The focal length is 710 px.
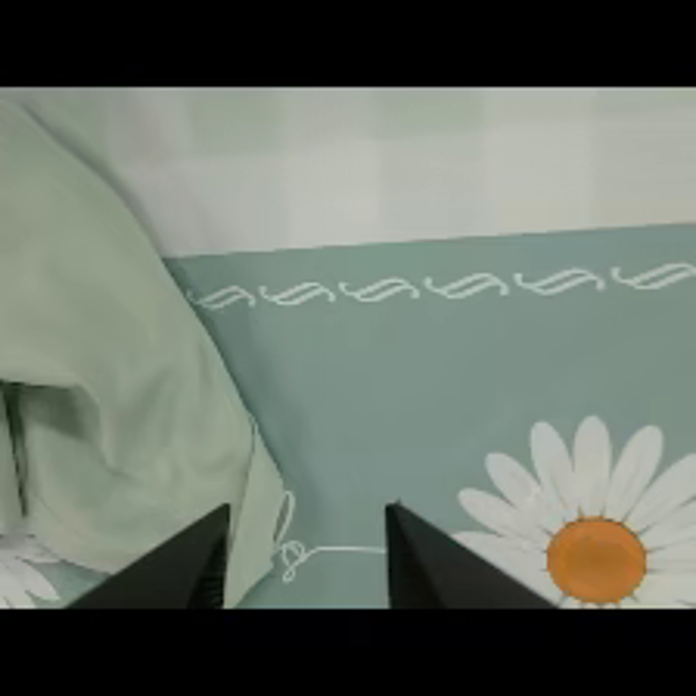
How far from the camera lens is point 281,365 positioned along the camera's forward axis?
12.25 inches

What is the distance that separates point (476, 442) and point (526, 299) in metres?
0.06

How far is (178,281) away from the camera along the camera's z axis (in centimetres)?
31.6

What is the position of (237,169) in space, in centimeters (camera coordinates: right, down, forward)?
(-2.7, -9.1, 29.7)

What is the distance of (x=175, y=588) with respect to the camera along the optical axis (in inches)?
5.48

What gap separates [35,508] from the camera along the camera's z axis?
0.36 meters

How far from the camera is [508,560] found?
0.30 meters

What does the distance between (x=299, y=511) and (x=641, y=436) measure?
0.14m

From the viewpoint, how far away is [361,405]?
1.001 feet

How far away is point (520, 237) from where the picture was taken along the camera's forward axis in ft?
0.90

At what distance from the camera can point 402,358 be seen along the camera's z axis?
0.30 meters

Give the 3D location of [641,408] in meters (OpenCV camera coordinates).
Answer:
(0.131, 0.008, 0.274)

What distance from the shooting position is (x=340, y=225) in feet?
0.95

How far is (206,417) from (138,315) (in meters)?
0.06

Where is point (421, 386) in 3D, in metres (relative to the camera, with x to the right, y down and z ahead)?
(0.050, 0.000, 0.296)

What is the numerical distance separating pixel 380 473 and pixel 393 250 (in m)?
0.10

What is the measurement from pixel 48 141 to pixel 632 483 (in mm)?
286

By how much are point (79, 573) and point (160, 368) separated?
121mm
